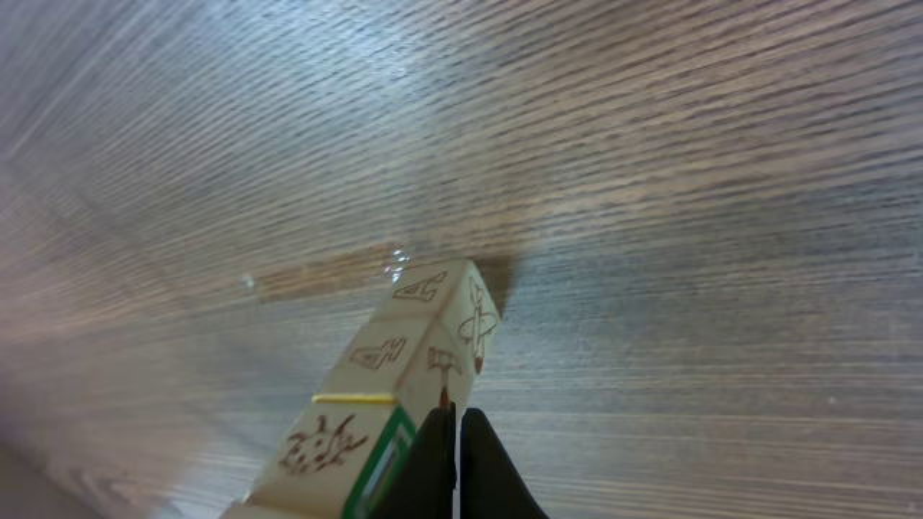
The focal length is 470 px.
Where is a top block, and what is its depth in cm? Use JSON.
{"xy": [440, 293], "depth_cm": 14.6}
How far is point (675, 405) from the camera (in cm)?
16.7
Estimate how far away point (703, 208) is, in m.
0.123
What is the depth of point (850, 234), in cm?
11.4
